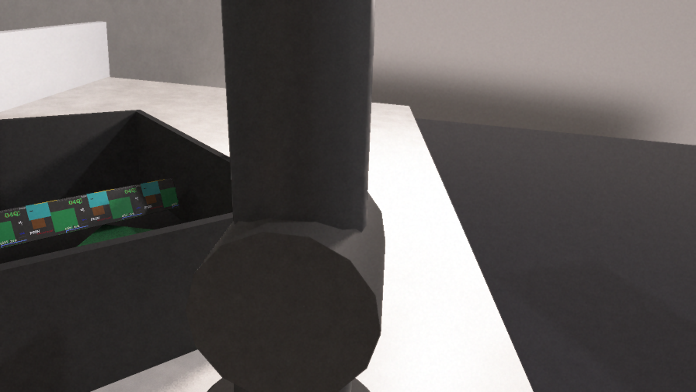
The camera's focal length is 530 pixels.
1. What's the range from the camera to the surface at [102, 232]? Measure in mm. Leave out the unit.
590
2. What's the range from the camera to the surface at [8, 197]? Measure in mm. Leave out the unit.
683
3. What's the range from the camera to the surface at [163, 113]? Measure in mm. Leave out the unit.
1258
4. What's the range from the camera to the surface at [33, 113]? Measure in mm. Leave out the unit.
1151
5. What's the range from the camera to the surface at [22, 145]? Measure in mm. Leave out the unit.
674
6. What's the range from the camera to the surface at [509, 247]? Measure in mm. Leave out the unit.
2422
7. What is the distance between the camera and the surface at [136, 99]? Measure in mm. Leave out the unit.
1362
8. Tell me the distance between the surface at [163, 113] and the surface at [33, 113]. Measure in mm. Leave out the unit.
268
